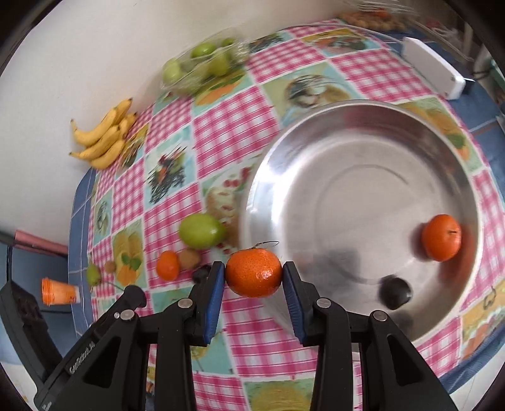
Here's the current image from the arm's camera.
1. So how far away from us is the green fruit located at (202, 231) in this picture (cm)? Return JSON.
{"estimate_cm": 19.4}
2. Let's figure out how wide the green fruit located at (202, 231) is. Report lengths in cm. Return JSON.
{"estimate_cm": 4.7}
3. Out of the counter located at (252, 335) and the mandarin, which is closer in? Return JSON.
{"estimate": "mandarin"}
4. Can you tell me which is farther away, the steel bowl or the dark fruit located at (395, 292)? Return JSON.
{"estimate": "steel bowl"}
